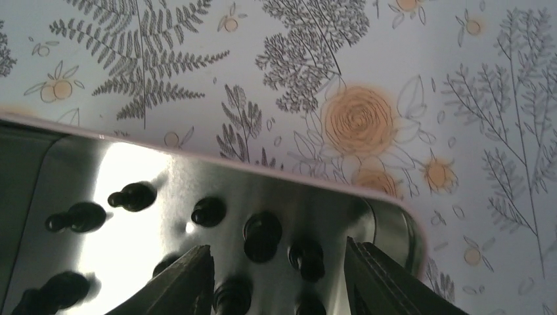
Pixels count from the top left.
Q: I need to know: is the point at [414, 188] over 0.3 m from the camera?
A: No.
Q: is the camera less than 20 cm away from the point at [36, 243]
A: Yes.
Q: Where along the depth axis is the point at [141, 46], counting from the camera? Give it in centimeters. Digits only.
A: 15.8
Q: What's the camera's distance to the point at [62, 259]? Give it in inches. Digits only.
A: 5.7
